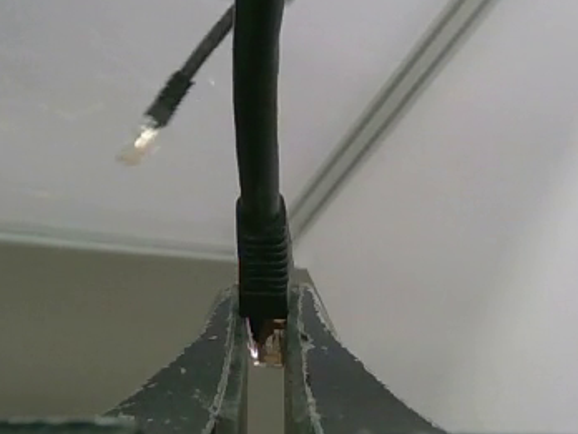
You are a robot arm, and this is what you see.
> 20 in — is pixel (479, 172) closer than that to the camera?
No
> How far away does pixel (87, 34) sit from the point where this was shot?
Its depth is about 23.2 in.
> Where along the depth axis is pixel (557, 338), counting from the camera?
Approximately 23.6 in.
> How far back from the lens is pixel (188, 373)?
Somewhere near 3.7 in.
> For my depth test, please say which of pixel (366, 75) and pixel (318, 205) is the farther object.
It would be pixel (318, 205).
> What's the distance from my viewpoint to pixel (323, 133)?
31.5 in, roughly.
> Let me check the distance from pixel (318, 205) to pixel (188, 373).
~30.8 in
